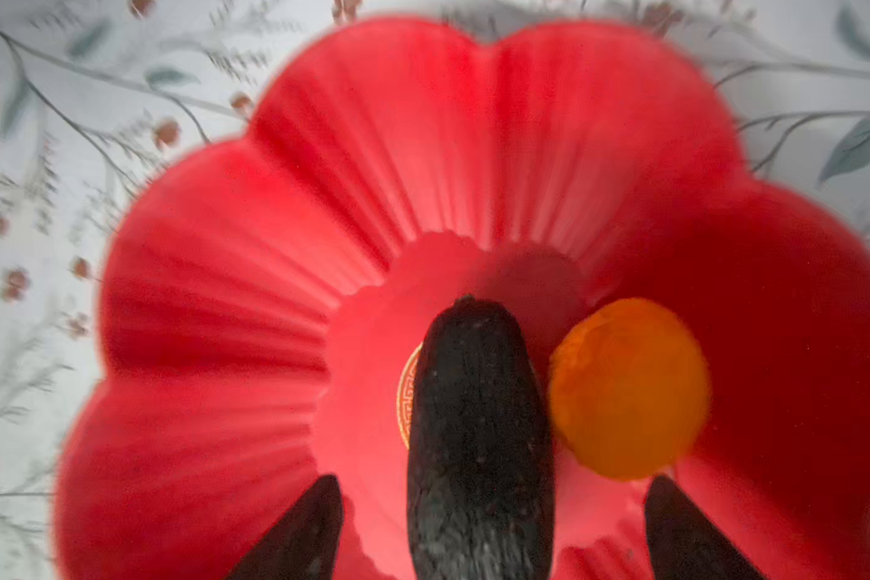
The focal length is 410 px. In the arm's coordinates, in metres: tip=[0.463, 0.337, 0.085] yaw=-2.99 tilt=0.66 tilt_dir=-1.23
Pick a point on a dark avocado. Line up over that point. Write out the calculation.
Dark avocado: at (481, 435)
Spot straight below the gripper: (502, 470)
Error right in the picture ~ -0.007 m
Error up in the picture ~ 0.009 m
Picture right, in the arm's axes = (cos(yaw), sin(yaw)) = (cos(-2.99), sin(-2.99)) = (-0.989, -0.151)
Picture up, in the arm's axes = (-sin(yaw), cos(yaw)) = (0.151, -0.989)
Move = error right * picture right + error up * picture up = -0.007 * (-0.989, -0.151) + 0.009 * (0.151, -0.989) = (0.008, -0.008) m
New position = tip + move = (0.463, 0.337) + (0.008, -0.008) = (0.471, 0.329) m
Distance to move = sqrt(0.008**2 + (-0.008)**2) = 0.011 m
Lined up before the move (within 0.02 m)? 0.011 < 0.02, so yes
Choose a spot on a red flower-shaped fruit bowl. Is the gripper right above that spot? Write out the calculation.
Red flower-shaped fruit bowl: at (530, 171)
Spot straight below the gripper: (502, 470)
Error right in the picture ~ 0.007 m
Error up in the picture ~ 0.093 m
Picture right, in the arm's axes = (cos(yaw), sin(yaw)) = (cos(-2.99), sin(-2.99)) = (-0.989, -0.151)
Picture up, in the arm's axes = (-sin(yaw), cos(yaw)) = (0.151, -0.989)
Move = error right * picture right + error up * picture up = 0.007 * (-0.989, -0.151) + 0.093 * (0.151, -0.989) = (0.007, -0.093) m
New position = tip + move = (0.463, 0.337) + (0.007, -0.093) = (0.470, 0.244) m
Distance to move = sqrt(0.007**2 + (-0.093)**2) = 0.093 m
Lined up (within 0.02 m)? 0.093 >= 0.02, so no
